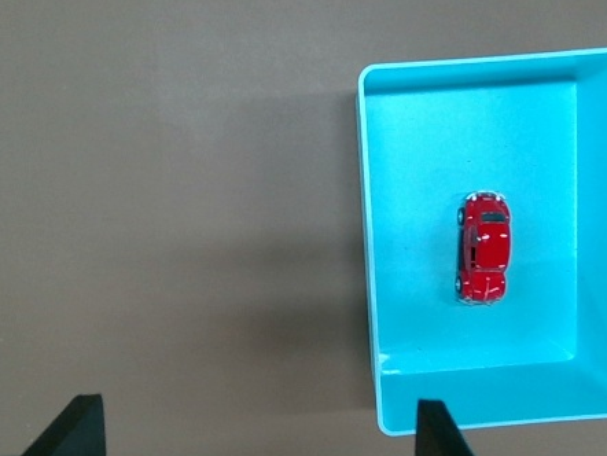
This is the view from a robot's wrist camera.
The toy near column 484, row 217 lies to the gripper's right.
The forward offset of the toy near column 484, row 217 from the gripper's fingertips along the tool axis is 13 inches.
